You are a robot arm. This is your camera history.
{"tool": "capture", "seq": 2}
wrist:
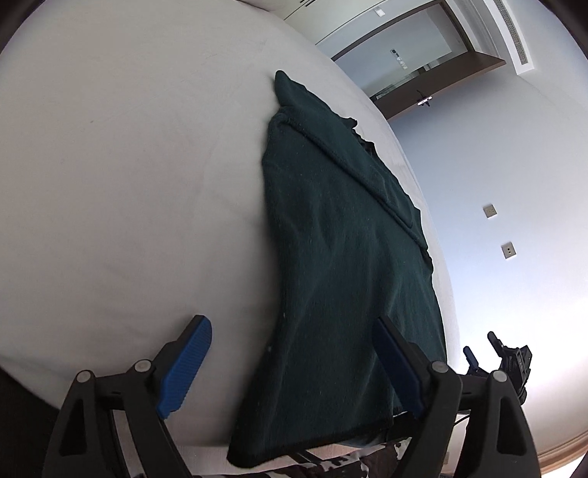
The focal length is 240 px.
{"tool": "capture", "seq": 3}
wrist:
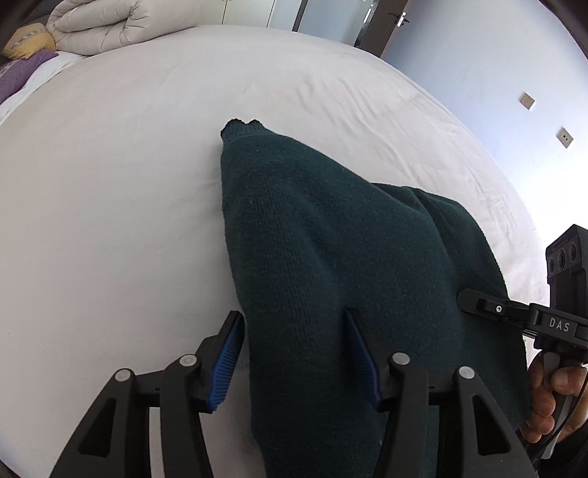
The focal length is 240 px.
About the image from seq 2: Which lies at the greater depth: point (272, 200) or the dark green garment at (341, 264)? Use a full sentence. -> Of point (272, 200) and the dark green garment at (341, 264), the one sitting further away is the dark green garment at (341, 264).
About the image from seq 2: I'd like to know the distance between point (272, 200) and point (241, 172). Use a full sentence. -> The vector from point (272, 200) to point (241, 172) has a length of 0.031 meters.
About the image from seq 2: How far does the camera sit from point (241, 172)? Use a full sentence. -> The range from the camera to point (241, 172) is 0.165 meters.
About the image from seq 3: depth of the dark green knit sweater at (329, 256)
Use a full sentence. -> The range from the camera to the dark green knit sweater at (329, 256) is 0.125 meters.
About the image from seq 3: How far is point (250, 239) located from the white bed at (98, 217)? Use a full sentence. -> The real-world distance between point (250, 239) and the white bed at (98, 217) is approximately 0.126 meters.
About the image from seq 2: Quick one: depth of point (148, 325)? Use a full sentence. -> Measured from the camera, point (148, 325) is 0.082 meters away.
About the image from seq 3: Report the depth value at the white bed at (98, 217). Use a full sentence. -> Relative to the camera, the white bed at (98, 217) sits at a depth of 0.131 meters.
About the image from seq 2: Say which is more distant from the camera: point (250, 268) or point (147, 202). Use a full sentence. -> Of point (250, 268) and point (147, 202), the one sitting further away is point (250, 268).
